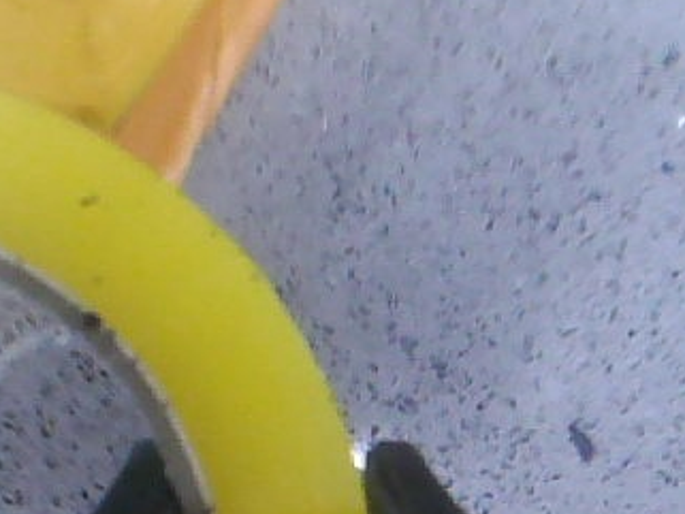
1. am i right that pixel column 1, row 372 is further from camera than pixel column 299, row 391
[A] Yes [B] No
A
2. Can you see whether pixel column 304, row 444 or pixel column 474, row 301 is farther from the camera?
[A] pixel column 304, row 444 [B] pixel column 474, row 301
B
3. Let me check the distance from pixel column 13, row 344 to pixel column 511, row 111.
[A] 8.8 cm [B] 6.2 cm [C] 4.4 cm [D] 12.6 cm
D
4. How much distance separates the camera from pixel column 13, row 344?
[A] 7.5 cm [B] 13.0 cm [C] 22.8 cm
C
